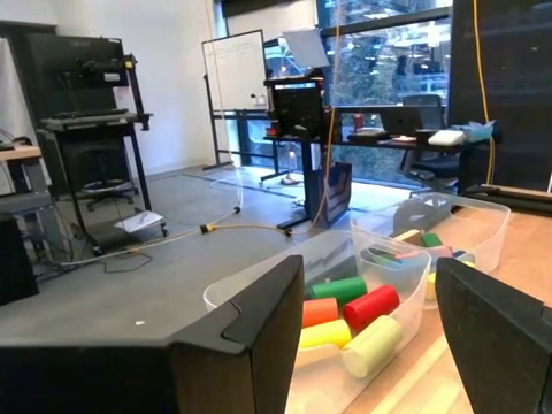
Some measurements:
- If the orange block at (320, 309) were nudged slightly leftward in the image, would it get farther sideways from the green block at (430, 237)?
Options: no | yes
- yes
- Rebuilding this photo as paper cutout layers, should the yellow block at (368, 351) be placed in front of the green block at (430, 237)?
Options: yes | no
- yes
- If a torch held at the camera lights two identical objects, which ends up lit more weakly, the orange block at (320, 309) or the green block at (430, 237)?
Options: the green block | the orange block
- the green block
- Using screen coordinates where y increases downward, is the dy needed to move a cursor from the yellow block at (368, 351) to the green block at (430, 237) positive or negative?
Options: negative | positive
- negative
- A lid slides in horizontally and hides the green block at (430, 237) only after hiding the orange block at (320, 309). From which side of the image does it enter: left or right?
Options: right | left
- left
